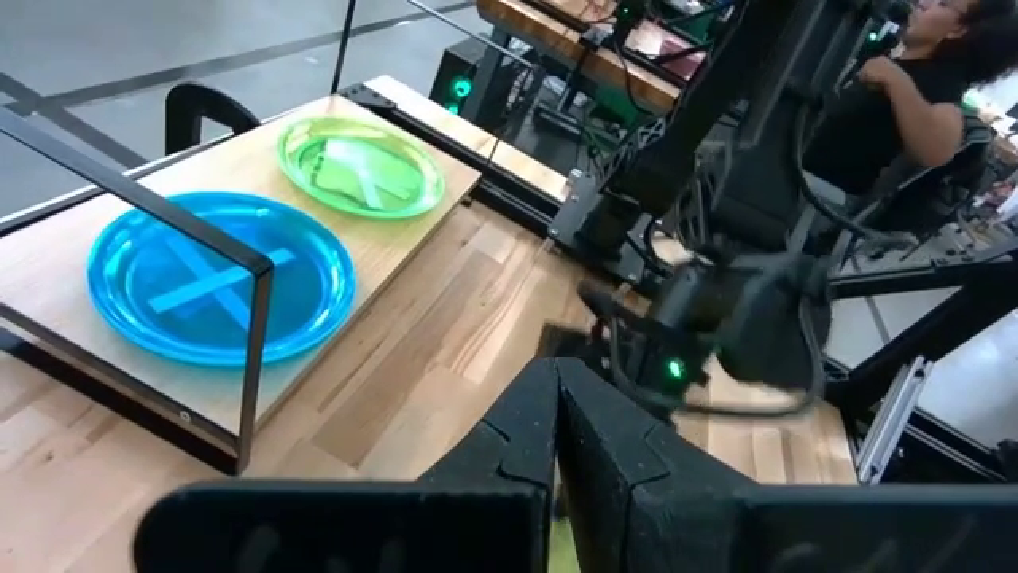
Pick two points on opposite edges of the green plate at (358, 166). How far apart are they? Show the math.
Physical span ~ 15.4 cm
Edge pixels: (279, 147), (442, 187)
Apparent span = sqrt((442 - 279)**2 + (187 - 147)**2) = 168 px
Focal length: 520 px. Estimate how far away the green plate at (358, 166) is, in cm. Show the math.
Depth = focal length * physical span / apparent span = 520 * 15.4 / 168 = 47.7 cm
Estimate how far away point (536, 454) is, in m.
0.065
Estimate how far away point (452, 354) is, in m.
0.454
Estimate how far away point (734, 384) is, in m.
0.581
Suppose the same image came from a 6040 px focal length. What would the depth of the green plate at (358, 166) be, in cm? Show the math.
Depth = focal length * physical span / apparent span = 6040 * 15.4 / 168 = 553.7 cm
